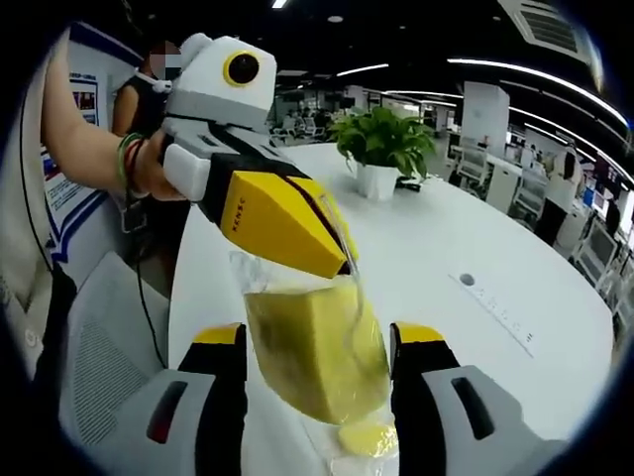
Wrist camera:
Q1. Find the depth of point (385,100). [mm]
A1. about 4703 mm

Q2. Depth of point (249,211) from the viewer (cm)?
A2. about 6.8 cm

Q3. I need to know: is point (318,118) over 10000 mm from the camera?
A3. no

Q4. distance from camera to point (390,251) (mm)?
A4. about 475 mm

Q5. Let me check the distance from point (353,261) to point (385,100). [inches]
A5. about 244.4 in

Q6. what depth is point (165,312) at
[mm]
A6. about 310 mm

